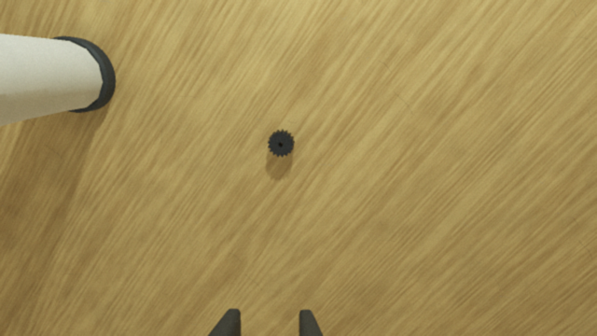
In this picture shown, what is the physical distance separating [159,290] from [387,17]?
49.7 centimetres

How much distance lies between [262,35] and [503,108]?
0.308 metres

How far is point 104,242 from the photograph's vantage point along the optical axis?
0.479 meters

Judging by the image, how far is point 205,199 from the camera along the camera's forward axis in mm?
453

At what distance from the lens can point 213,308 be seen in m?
0.505

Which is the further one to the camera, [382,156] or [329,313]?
[329,313]

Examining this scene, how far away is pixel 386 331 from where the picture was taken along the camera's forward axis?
50.3cm

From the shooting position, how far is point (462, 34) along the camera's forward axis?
0.379 metres

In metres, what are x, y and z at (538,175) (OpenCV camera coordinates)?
(0.313, 0.010, 0.423)

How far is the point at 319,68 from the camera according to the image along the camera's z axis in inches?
15.62

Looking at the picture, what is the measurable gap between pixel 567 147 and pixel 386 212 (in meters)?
0.238

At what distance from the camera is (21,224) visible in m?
0.477

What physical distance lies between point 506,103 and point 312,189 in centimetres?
26.2

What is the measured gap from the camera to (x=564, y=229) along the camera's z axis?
442 millimetres

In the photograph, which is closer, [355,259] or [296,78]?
[296,78]

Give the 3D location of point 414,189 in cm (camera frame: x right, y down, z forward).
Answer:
(15.6, 2.9, 43.6)

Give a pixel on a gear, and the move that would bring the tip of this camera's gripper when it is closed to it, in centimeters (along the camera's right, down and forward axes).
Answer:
[280, 147], offset (-1.1, -8.9, 27.8)
